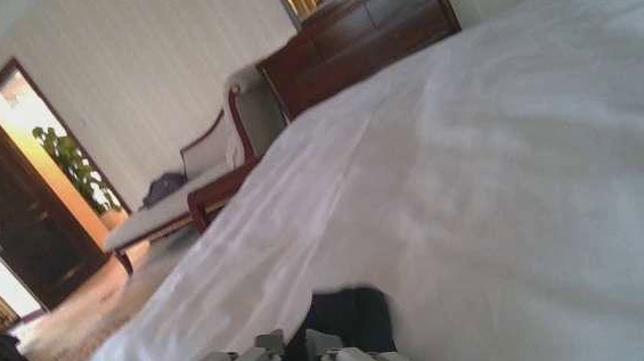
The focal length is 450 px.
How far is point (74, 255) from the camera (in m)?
4.752
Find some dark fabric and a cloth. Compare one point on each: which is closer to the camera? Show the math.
Dark fabric: pixel (166, 183), depth ≈ 378.1 cm
Cloth: pixel (467, 183), depth ≈ 44.8 cm
Compare the depths: 44.8 < 378.1
Closer to the camera: cloth
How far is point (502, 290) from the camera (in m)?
0.303
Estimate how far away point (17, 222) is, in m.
4.375
